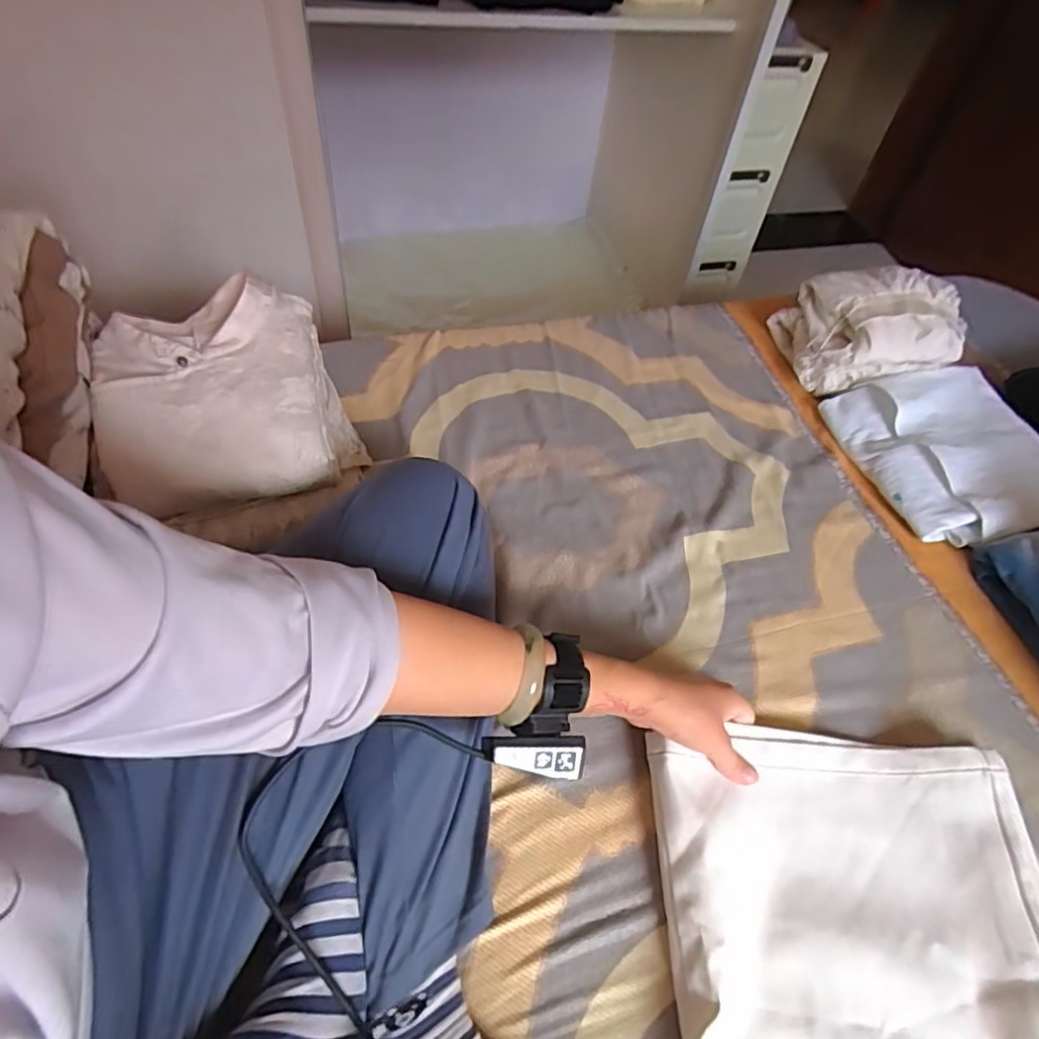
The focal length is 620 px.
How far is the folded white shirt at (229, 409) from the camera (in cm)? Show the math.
Endpoints: (93, 441), (325, 366)
Physical size ≈ 24.1 cm
Apparent size = sqrt((325 - 93)^2 + (441 - 366)^2) = 244 px
Distance = focal length * physical size / apparent size = 620 * 24.1 / 244 = 61.2 cm
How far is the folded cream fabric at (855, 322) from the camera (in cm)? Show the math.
Endpoints: (775, 345), (960, 299)
Physical size ≈ 25.4 cm
Apparent size = sqrt((960 - 775)^2 + (345 - 299)^2) = 191 px
Distance = focal length * physical size / apparent size = 620 * 25.4 / 191 = 82.5 cm
